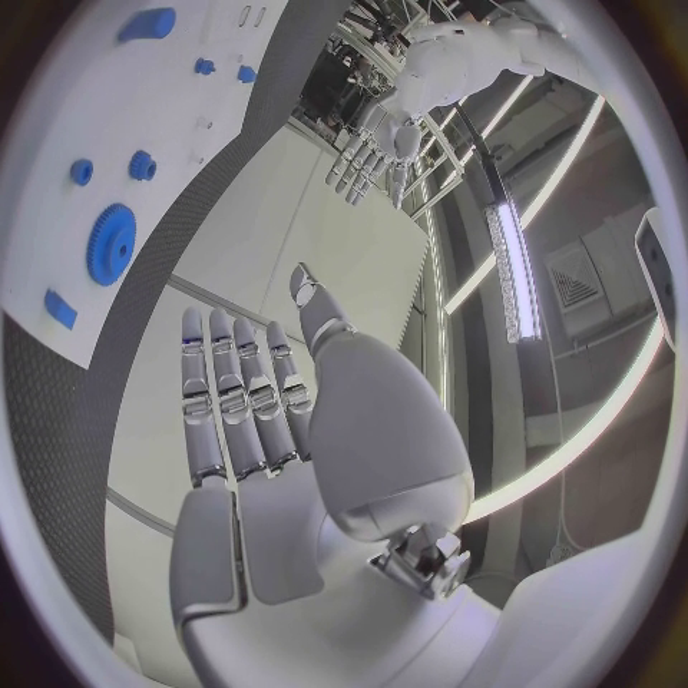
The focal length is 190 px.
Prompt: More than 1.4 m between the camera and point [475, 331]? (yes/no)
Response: yes

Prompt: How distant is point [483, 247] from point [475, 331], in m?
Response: 0.967 m

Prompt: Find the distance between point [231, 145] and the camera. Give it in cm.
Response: 26.9 cm

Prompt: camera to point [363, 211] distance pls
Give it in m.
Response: 1.120 m

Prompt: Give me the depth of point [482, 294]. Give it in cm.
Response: 201.8 cm

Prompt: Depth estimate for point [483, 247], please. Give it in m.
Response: 2.058 m

